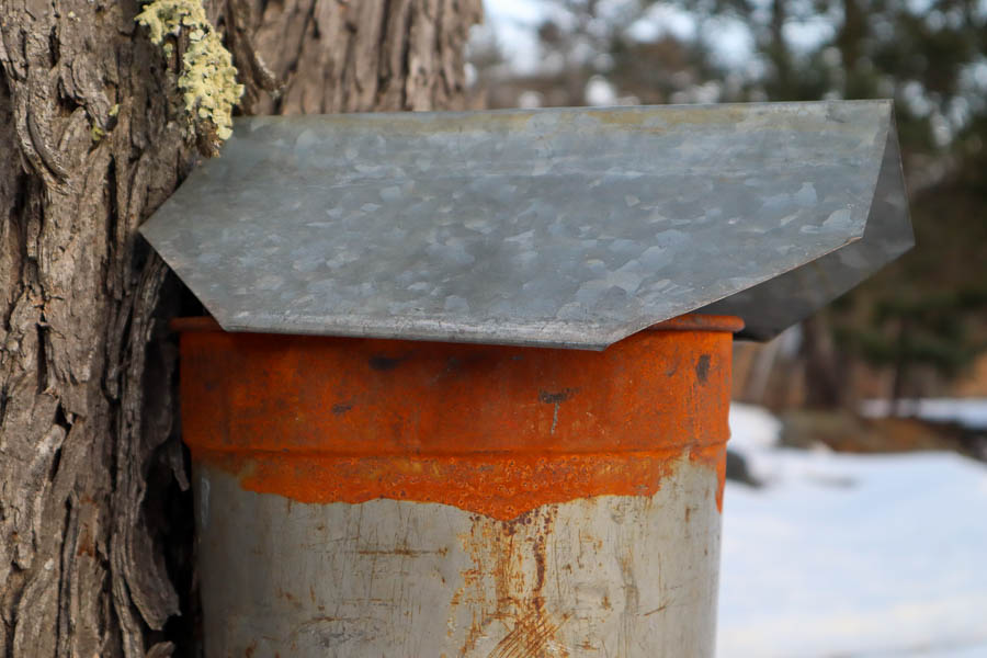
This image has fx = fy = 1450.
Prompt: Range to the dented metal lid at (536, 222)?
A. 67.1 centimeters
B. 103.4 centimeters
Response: A

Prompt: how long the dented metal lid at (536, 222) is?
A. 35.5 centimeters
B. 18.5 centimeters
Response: A

